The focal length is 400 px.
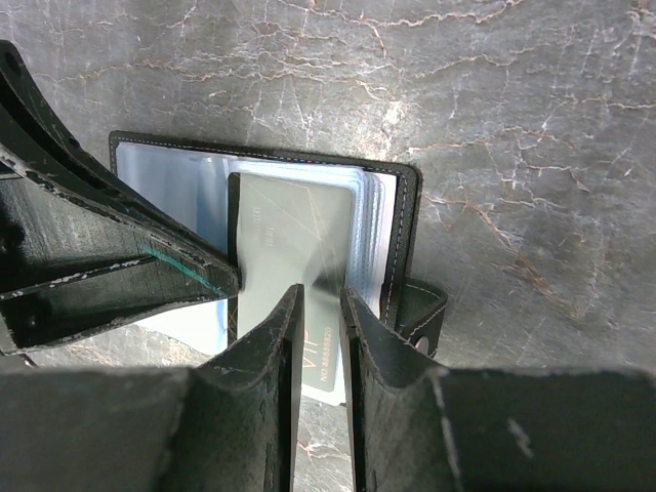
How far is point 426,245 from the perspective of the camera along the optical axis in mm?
145

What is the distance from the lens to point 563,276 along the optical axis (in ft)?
0.415

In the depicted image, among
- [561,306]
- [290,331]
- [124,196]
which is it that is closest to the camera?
[290,331]

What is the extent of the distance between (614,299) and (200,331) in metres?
0.172

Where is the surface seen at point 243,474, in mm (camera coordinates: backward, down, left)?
(-55, 31, 11)

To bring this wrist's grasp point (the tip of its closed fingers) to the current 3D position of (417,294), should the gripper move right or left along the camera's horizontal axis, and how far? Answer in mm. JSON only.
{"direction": "right", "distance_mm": 36}

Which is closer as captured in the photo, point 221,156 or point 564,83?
point 564,83

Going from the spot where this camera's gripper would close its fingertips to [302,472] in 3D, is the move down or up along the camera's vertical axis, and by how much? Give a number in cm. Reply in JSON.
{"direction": "down", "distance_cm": 9.4}

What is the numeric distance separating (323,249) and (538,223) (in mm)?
74

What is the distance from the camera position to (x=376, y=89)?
0.461ft

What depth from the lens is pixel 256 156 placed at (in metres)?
0.166

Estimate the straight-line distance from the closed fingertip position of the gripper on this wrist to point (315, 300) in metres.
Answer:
0.011

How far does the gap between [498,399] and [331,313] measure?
12.6 centimetres

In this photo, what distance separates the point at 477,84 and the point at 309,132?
6.2 cm

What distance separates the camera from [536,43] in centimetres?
11.6

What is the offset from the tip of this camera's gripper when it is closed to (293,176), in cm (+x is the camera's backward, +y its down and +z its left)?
(-0.3, -4.4, 1.0)

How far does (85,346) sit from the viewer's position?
10.38 inches

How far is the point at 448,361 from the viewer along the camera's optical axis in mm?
150

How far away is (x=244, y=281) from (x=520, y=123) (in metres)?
0.121

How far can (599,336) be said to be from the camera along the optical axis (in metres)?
0.126

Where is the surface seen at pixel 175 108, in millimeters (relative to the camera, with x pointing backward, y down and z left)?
(-184, -64, 69)

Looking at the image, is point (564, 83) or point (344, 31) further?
point (344, 31)

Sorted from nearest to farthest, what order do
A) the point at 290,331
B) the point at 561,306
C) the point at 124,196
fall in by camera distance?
the point at 290,331 < the point at 561,306 < the point at 124,196

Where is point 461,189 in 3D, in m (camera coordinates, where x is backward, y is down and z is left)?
(-0.135, -0.020, -0.046)

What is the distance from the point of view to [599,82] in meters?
0.112

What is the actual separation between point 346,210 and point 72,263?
9.9 cm
